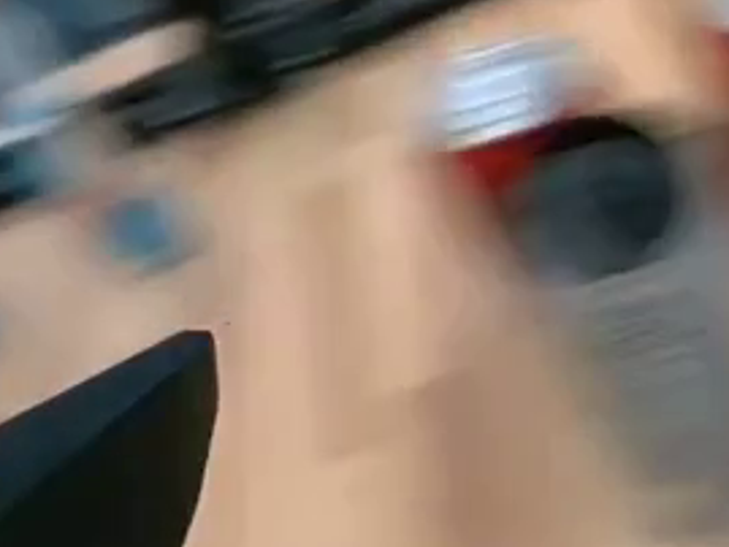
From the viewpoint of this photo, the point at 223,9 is 64.7 cm away.
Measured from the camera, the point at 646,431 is 23.6 cm away.
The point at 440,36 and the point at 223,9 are 16.0 cm apart.
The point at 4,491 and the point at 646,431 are 19.7 cm apart.
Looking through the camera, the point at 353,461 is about 44.3 cm away.
